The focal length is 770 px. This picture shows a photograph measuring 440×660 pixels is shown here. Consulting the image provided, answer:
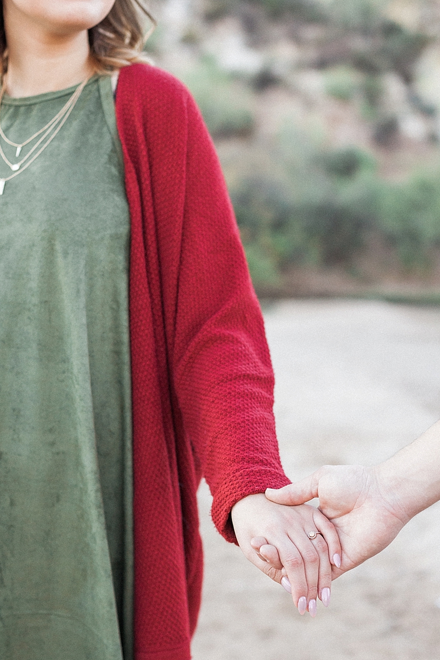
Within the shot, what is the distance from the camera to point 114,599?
3.87ft

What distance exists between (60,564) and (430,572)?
89.7 inches

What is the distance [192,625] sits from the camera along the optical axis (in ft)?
4.44

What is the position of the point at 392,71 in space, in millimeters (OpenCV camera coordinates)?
(3123, -4674, 14285)

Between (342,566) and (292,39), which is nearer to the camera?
(342,566)

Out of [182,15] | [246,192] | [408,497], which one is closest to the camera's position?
[408,497]

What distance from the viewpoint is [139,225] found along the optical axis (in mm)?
1179

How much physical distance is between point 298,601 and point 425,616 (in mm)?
1978

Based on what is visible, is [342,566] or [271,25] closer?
[342,566]

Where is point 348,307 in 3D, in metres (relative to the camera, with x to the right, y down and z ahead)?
(1.59, -0.28, 9.69)

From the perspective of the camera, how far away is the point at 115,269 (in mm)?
1189

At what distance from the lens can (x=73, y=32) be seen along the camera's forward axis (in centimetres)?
125

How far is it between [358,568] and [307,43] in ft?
42.2

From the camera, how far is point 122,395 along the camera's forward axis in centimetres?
123

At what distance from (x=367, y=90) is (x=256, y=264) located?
195 inches

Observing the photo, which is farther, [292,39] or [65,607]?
[292,39]

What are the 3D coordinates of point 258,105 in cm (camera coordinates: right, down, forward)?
(64, -375, 1310)

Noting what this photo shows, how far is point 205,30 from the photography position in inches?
558

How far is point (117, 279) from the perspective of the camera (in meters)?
1.19

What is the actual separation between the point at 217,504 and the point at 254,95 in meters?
12.9

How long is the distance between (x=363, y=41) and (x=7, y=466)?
1466cm

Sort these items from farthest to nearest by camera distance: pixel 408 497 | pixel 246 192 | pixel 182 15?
1. pixel 182 15
2. pixel 246 192
3. pixel 408 497

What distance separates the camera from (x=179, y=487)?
1282mm
